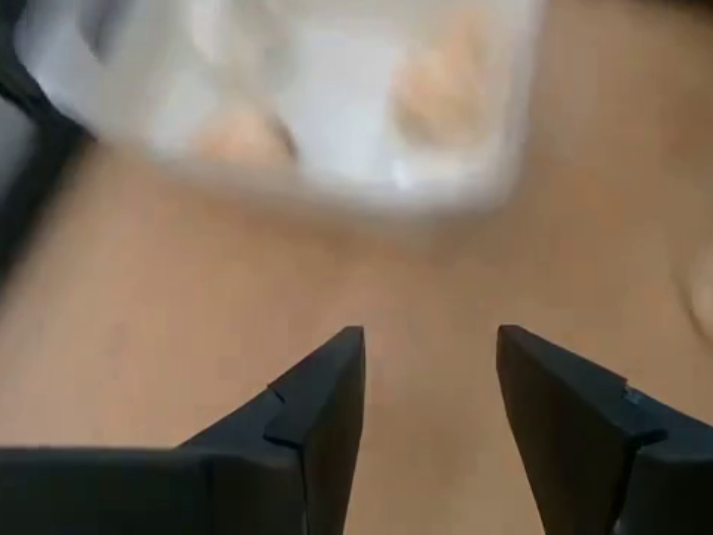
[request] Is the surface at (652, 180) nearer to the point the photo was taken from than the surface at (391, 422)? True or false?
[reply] False
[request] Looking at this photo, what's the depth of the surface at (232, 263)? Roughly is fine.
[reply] 25 cm from the camera.
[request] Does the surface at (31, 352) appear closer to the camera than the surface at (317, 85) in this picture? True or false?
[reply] True
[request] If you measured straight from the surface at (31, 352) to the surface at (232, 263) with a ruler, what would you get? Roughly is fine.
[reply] Approximately 10 cm.
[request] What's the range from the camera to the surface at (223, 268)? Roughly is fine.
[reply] Around 25 cm.
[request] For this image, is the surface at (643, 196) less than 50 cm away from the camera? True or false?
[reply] True
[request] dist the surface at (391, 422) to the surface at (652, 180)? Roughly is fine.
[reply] Straight line: 20 cm.
